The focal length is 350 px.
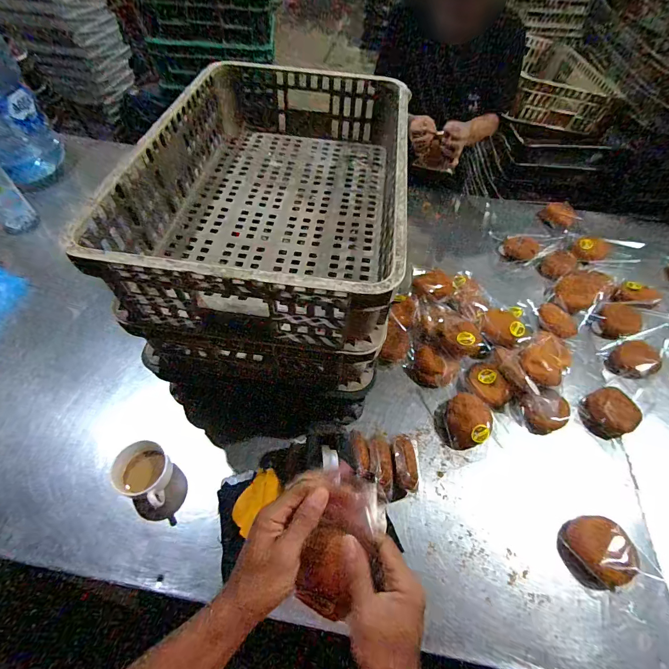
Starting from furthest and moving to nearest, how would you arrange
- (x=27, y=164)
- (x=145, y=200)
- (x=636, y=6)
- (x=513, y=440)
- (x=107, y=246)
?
(x=636, y=6) > (x=27, y=164) > (x=513, y=440) > (x=145, y=200) > (x=107, y=246)

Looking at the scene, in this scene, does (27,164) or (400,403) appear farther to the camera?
(27,164)

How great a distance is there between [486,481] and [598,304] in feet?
1.90

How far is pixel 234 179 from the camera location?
73.3cm

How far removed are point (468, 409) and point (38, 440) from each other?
81.0 centimetres

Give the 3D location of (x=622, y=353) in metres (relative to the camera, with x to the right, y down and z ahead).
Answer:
(0.672, 0.044, 0.827)

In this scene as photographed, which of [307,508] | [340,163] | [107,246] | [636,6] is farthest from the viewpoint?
[636,6]

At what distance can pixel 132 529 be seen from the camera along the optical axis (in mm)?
591

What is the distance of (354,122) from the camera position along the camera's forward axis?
31.57 inches

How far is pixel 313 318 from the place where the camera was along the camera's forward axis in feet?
1.54

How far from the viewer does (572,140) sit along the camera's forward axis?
1.29 m

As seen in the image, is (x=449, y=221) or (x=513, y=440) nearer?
(x=513, y=440)

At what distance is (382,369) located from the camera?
76.6 centimetres

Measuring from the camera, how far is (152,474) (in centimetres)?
60.8

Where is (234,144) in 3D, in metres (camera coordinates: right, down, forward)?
(-0.227, -0.430, 0.802)

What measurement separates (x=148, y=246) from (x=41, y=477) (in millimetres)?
447

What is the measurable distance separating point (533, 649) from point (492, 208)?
3.684ft

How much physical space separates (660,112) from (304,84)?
1.24 m

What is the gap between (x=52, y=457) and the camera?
2.091ft

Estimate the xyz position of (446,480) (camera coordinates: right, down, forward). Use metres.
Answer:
(0.210, 0.273, 0.662)

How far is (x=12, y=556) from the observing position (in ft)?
1.77

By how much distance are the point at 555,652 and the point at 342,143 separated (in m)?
1.02

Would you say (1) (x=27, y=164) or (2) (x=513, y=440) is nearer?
(2) (x=513, y=440)
